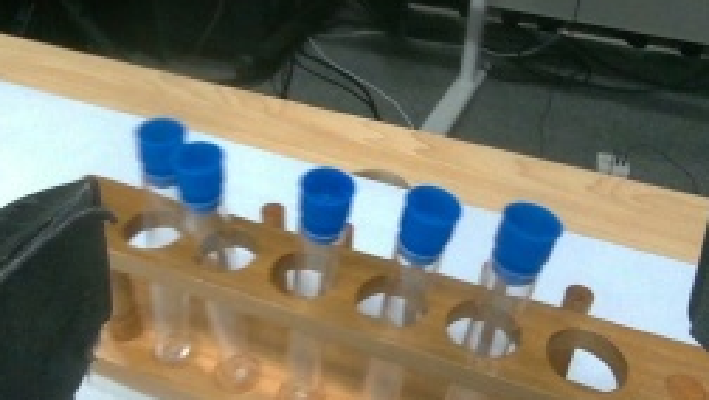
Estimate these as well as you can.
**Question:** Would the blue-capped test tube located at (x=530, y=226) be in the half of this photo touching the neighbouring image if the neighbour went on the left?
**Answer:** no

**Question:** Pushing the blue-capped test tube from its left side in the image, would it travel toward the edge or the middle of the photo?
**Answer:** the edge

